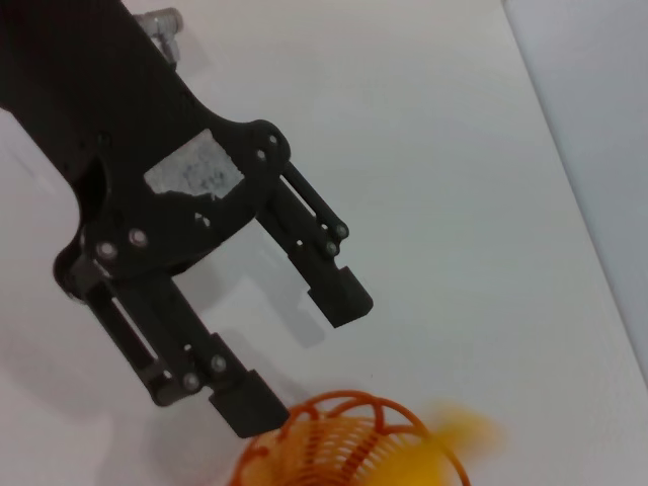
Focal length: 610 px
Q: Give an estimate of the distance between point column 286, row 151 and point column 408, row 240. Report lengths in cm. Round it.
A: 18 cm
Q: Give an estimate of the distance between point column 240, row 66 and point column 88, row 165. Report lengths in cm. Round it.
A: 23 cm
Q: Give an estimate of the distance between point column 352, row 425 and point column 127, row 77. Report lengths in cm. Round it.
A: 17 cm
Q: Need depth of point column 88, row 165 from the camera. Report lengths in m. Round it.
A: 0.17 m
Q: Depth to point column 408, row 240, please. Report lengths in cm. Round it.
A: 37 cm
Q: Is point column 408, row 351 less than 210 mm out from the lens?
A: no
